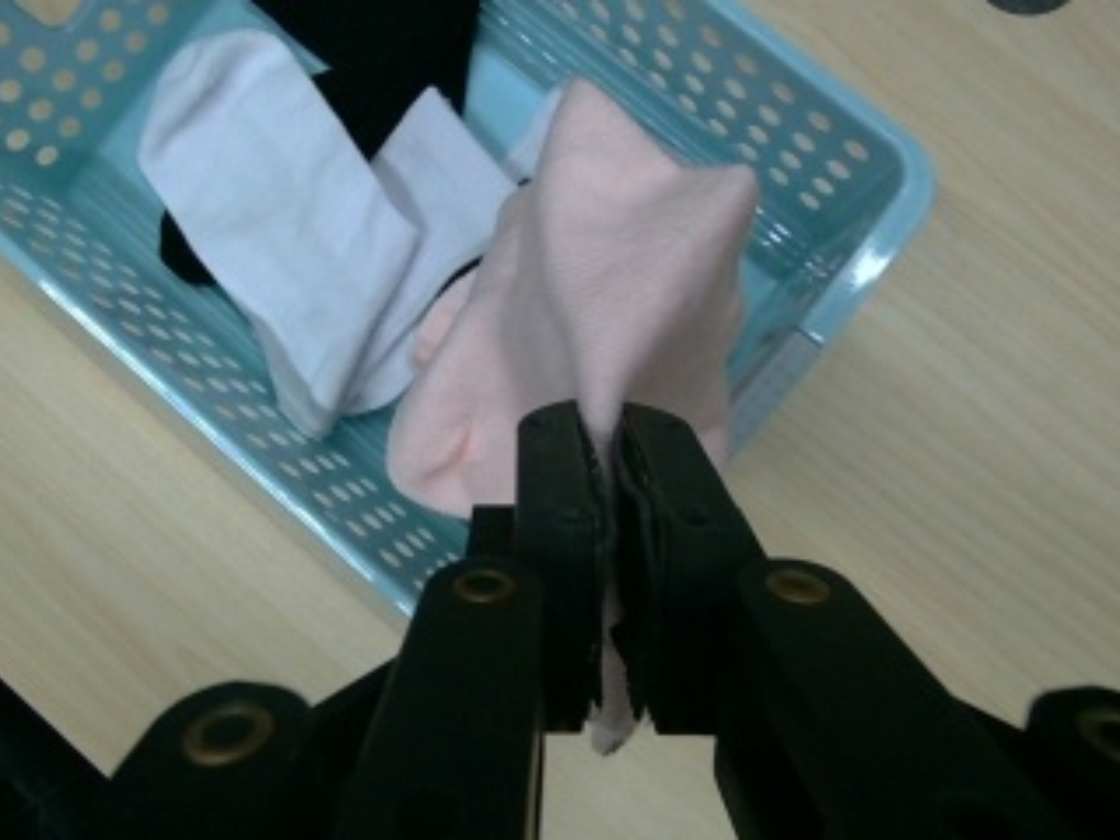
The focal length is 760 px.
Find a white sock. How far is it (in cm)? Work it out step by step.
Pixel: (271, 211)
Endpoints: (207, 271), (461, 122)
Size in pixels = sqrt((461 - 207)^2 + (271 - 122)^2) = 294 px
Physical size: about 11.9 cm
Distance = focal length * physical size / size in pixels = 760 * 11.9 / 294 = 30.8 cm
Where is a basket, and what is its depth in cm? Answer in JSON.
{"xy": [841, 159], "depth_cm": 24.9}
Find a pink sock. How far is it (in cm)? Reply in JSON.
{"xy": [596, 316], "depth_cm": 11.2}
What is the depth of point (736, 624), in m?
0.071
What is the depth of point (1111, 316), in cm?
29.9
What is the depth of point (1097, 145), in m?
0.300
